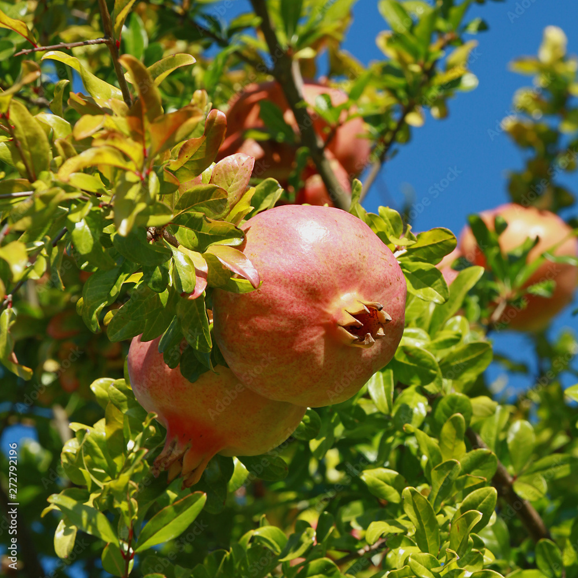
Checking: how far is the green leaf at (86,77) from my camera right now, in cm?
46.2 cm.
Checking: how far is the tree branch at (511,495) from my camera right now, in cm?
61.7 cm.
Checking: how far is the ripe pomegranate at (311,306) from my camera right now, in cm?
44.3 cm.
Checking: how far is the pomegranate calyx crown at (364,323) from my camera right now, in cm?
45.0 cm.
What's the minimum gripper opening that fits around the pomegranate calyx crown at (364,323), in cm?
2.1 cm.
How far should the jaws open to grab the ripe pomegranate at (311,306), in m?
0.088 m.
